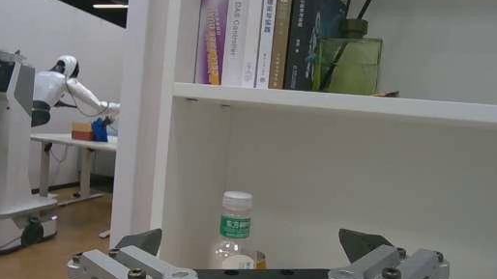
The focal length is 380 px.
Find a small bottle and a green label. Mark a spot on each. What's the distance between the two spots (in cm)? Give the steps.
Small bottle: pixel (231, 250), depth ≈ 49.4 cm
Green label: pixel (235, 228), depth ≈ 49.4 cm
Gap in the image plane ≈ 3.0 cm
Depth gap = 49.4 - 49.4 = 0.0 cm
Straight-line distance = √(gap in the image plane² + depth gap²) = √(3.0² + 0.0²) = 3.0 cm
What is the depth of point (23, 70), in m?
2.478
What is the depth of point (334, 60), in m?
0.539
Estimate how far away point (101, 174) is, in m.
4.655
